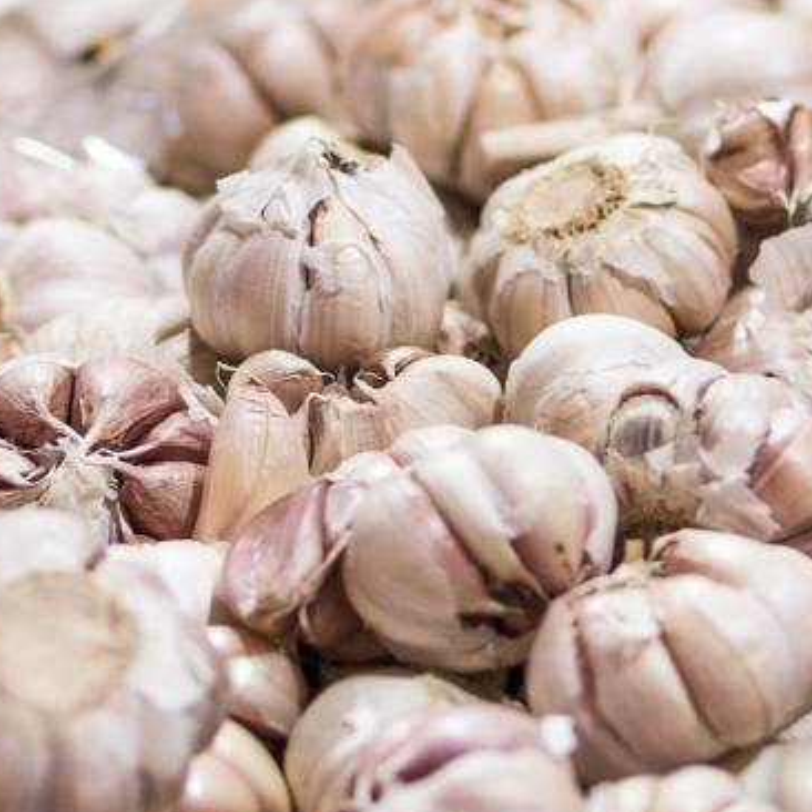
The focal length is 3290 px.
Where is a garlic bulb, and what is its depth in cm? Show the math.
Position in the image: (433, 544)
Opposite edges: (220, 586), (615, 509)
Apparent size = √((615 - 220)² + (586 - 509)²) = 402 px
True size ≈ 5.9 cm
Distance from the camera = focal length · true size / apparent size = 3290 · 5.9 / 402 = 48.3 cm
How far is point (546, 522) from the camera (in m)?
0.478
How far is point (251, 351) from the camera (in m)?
0.554
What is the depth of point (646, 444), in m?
0.497
